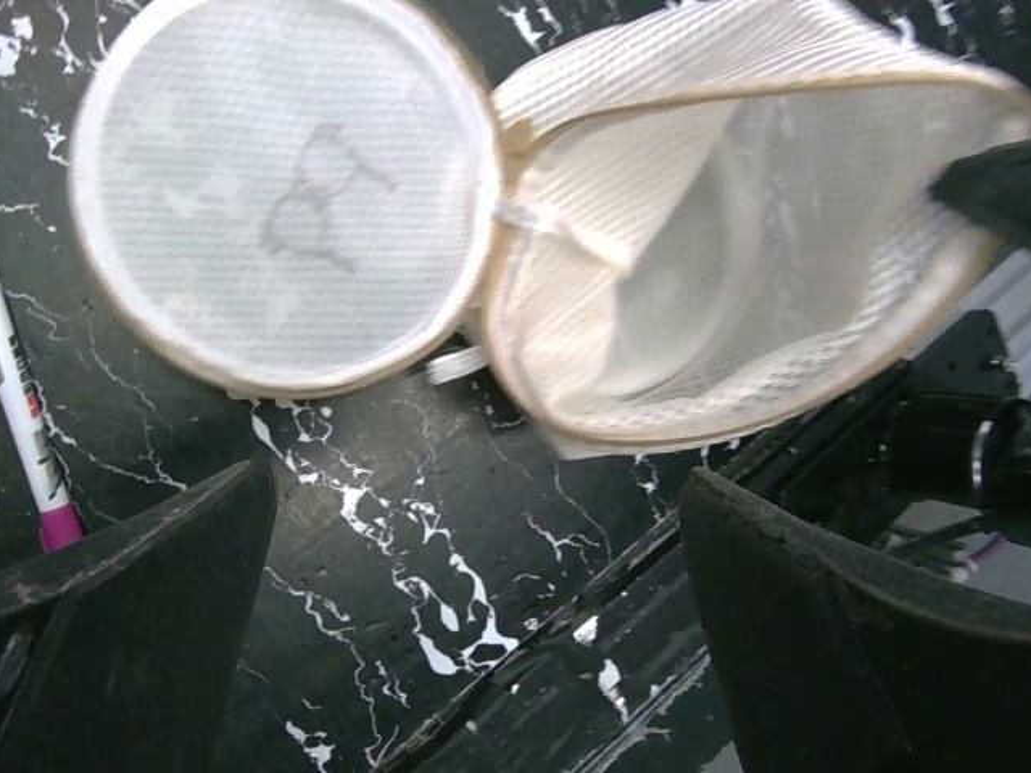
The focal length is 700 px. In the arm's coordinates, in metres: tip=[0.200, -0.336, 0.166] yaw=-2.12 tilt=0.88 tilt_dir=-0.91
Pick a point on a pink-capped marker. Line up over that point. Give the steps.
Pink-capped marker: at (60, 524)
Spot straight below the gripper: (338, 416)
Offset right in the picture ≈ -0.102 m
Offset up in the picture ≈ -0.034 m
Picture right, in the arm's axes = (cos(yaw), sin(yaw)) = (cos(-2.12), sin(-2.12)) = (-0.522, -0.853)
Picture up, in the arm's axes = (-sin(yaw), cos(yaw)) = (0.853, -0.522)
Move = offset right × picture right + offset up × picture up = -0.102 × (-0.522, -0.853) + (-0.034) × (0.853, -0.522) = (0.024, 0.105) m
Goal = tip + move = (0.200, -0.336) + (0.024, 0.105) = (0.224, -0.231) m
Length of the move = √(0.024² + 0.105²) = 0.108 m
Lined up before the move (within 0.02 m)? 0.108 ≥ 0.02, so no
